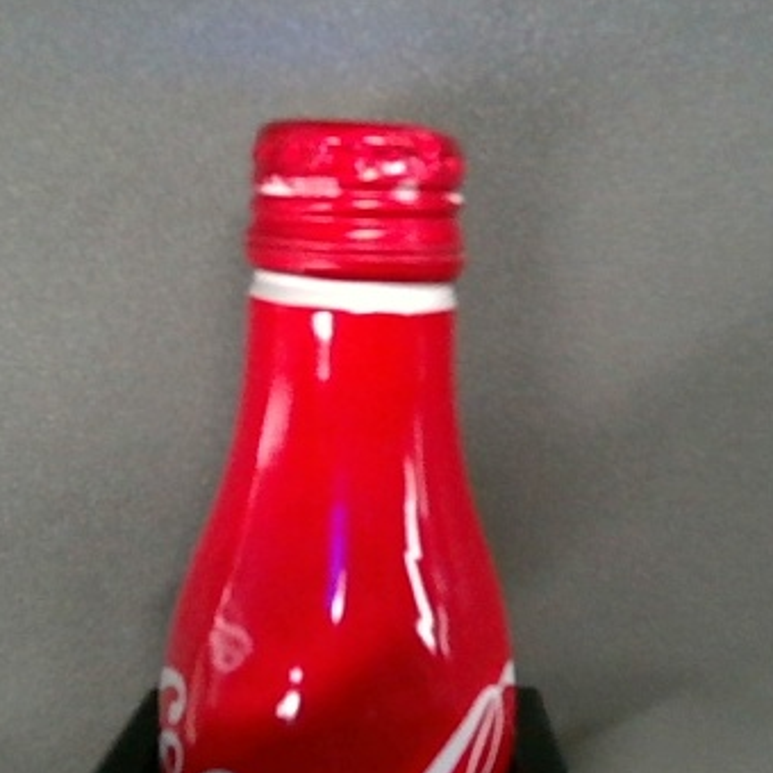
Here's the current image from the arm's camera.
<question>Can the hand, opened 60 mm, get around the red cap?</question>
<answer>yes</answer>
